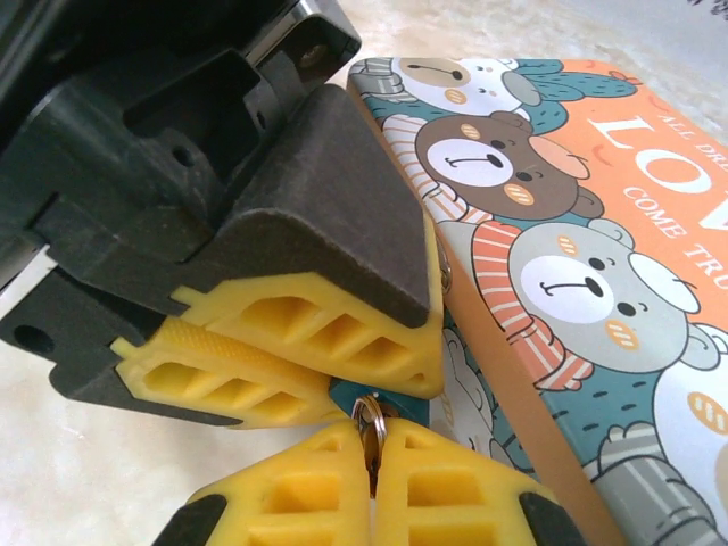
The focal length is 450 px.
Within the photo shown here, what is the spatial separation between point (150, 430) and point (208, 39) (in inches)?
4.66

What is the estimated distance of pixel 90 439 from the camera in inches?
5.24

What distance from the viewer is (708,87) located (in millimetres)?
393

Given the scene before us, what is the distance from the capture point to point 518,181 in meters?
0.13

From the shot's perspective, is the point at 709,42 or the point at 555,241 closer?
the point at 555,241

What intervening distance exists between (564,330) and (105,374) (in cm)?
8.8

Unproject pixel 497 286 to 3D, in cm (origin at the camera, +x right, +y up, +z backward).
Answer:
(3.0, -0.2, -10.1)

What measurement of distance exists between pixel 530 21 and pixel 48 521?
0.51 meters

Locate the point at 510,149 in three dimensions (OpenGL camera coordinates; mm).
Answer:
(45, 39, -136)

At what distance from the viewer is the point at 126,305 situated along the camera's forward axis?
64mm

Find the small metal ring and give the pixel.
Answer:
(367,412)

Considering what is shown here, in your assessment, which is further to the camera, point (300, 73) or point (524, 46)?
point (524, 46)

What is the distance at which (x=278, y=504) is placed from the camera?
71 mm

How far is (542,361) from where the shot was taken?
90 mm

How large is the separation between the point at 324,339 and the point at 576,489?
5.4 cm

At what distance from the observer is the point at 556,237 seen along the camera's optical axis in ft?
0.37

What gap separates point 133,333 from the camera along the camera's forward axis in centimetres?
6.4

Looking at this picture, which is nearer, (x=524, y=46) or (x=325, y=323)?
(x=325, y=323)
